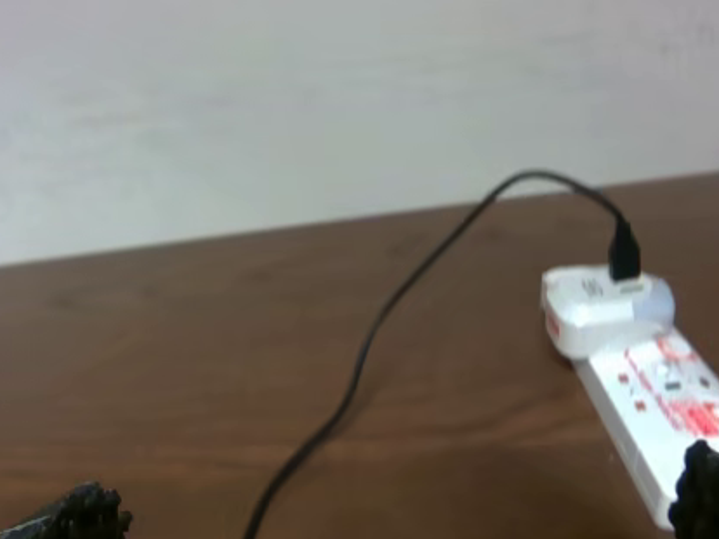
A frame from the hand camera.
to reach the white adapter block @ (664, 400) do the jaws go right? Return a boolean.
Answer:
True
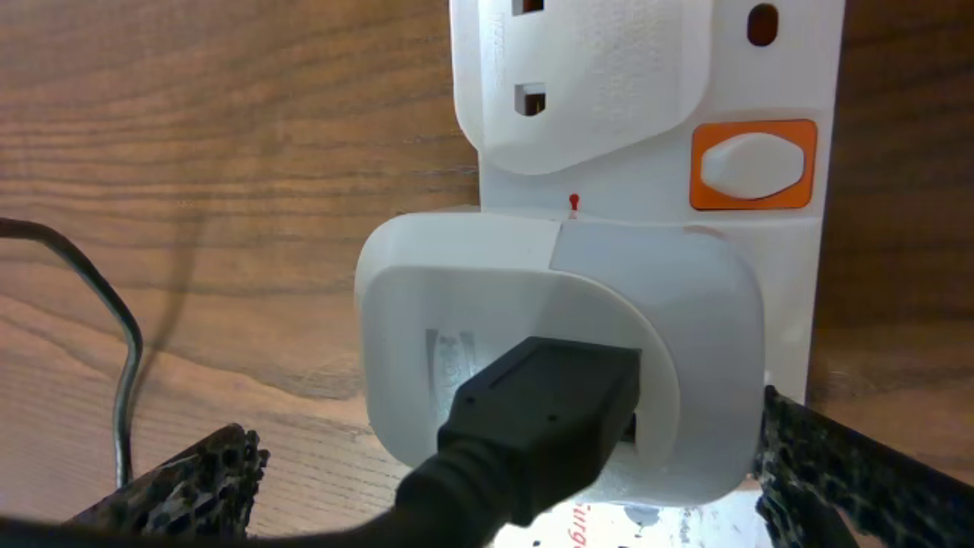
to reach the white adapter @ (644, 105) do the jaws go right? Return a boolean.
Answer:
True
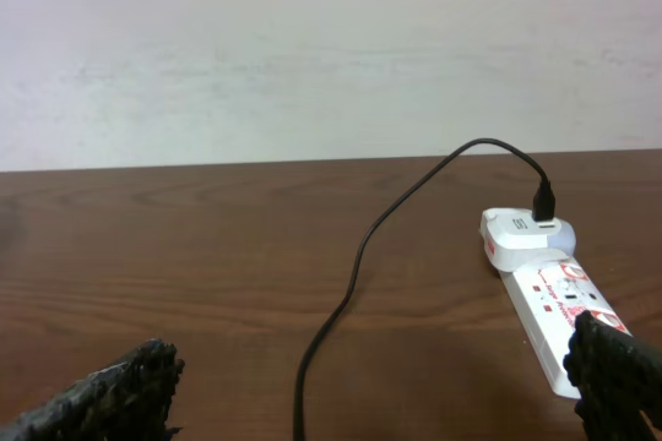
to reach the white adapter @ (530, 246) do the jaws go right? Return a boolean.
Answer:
True
